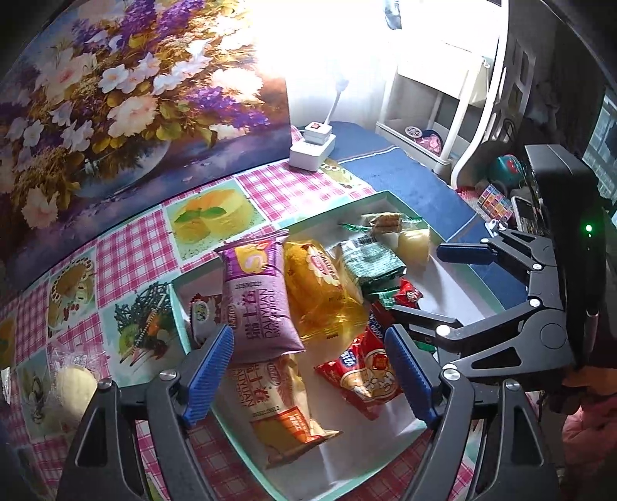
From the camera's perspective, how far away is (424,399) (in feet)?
0.21

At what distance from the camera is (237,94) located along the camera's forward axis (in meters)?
0.27

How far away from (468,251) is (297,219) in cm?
19.8

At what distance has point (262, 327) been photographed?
0.496 ft

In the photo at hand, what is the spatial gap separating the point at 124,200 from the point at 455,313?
18.31 inches

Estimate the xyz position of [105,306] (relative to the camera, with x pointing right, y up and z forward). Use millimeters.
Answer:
(-237, -49, 200)

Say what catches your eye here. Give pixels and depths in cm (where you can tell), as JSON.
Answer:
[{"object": "yellow bread packet", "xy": [320, 285], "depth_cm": 18.7}, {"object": "wrapped bun", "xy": [75, 385]}, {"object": "purple roll packet", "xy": [259, 301], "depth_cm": 15.7}, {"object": "red Rose Kiss packet", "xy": [365, 374], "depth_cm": 15.3}]

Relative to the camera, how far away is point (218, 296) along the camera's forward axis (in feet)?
0.64

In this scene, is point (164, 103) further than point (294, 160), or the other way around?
point (294, 160)

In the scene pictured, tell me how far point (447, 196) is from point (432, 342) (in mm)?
345

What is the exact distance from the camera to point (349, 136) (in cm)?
46.1

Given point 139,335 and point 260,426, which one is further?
point 139,335

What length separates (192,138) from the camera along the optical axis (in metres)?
0.28

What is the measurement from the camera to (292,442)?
0.12m

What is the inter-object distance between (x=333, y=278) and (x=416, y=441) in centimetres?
17.3

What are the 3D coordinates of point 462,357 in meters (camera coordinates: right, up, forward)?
(0.081, -0.048, 0.098)

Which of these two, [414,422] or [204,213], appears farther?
[204,213]

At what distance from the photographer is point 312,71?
383 millimetres
